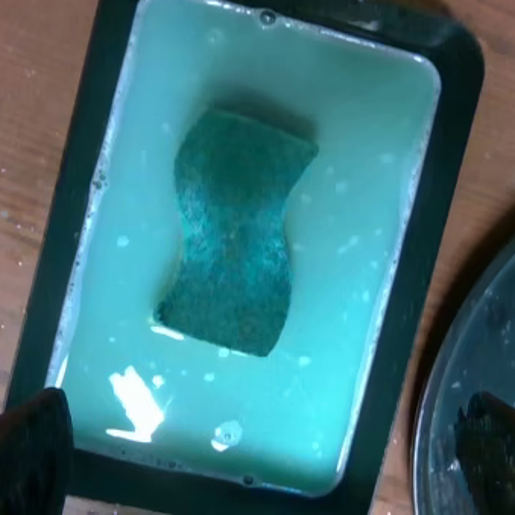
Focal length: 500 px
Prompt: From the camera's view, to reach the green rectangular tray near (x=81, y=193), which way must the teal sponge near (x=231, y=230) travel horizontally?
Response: left

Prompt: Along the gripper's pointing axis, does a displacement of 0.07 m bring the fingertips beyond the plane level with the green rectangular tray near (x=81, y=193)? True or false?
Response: false

